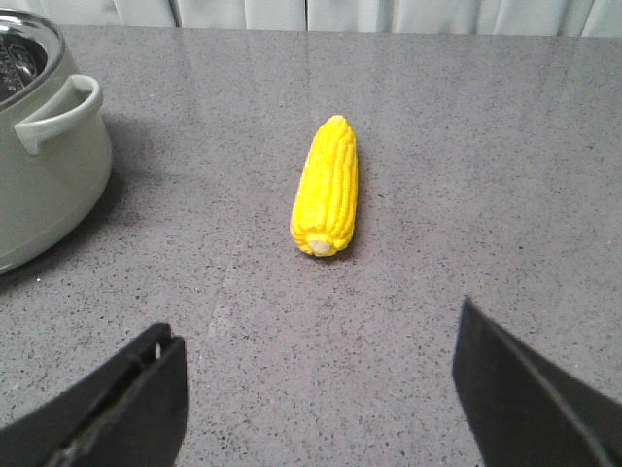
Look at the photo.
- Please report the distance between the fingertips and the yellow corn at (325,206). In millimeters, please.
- 259 mm.
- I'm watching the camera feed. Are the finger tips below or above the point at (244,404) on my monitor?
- Above.
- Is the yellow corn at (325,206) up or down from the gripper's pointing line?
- Down.
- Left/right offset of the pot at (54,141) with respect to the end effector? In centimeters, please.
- 18.9 cm to the left.
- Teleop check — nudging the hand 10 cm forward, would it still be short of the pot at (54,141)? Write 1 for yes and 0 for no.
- 1
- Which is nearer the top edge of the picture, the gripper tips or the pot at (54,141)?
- The pot at (54,141).
